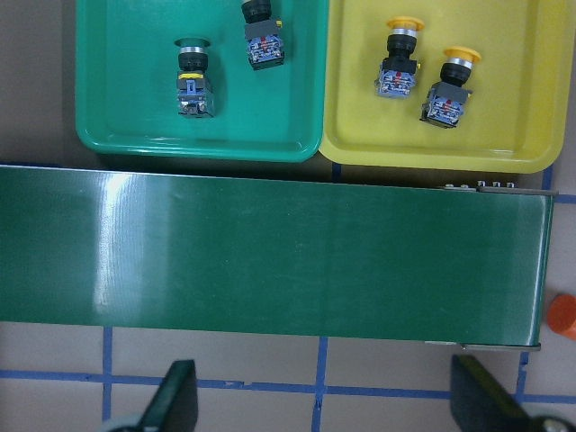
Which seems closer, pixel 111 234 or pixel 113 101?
pixel 111 234

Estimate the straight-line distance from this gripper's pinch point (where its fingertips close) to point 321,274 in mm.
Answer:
243

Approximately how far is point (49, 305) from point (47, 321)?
0.051ft

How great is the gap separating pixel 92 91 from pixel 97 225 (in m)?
0.144

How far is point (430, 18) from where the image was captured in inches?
17.64

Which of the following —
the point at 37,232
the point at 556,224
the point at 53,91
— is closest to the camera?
the point at 37,232

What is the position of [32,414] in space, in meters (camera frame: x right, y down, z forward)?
(-0.299, 0.231, 0.483)

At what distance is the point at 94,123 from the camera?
0.436 meters

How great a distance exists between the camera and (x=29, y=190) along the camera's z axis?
385mm

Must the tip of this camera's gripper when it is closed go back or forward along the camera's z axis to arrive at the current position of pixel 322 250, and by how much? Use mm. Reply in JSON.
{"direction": "forward", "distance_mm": 240}

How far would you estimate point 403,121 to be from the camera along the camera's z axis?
458mm

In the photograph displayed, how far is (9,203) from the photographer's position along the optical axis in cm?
38.5

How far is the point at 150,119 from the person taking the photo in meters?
0.448

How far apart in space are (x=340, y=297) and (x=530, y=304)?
7.43 inches

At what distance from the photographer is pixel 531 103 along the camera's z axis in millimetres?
454

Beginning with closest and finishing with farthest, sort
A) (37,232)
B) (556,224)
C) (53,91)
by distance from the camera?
(37,232), (53,91), (556,224)

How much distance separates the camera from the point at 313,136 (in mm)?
426

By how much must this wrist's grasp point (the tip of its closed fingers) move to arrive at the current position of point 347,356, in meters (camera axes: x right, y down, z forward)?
(0.055, 0.105, 0.324)

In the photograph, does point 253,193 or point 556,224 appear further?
point 556,224

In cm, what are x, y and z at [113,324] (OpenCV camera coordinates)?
(-16.9, 10.4, 40.2)

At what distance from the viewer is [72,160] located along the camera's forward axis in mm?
452

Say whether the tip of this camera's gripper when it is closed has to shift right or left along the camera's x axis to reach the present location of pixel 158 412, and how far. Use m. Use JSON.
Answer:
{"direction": "left", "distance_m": 0.047}

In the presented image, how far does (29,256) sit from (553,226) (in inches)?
21.70

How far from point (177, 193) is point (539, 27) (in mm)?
418

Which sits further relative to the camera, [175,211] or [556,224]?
[556,224]

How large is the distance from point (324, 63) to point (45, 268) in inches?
13.17

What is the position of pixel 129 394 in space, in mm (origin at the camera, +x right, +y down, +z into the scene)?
(-186, 206, 483)
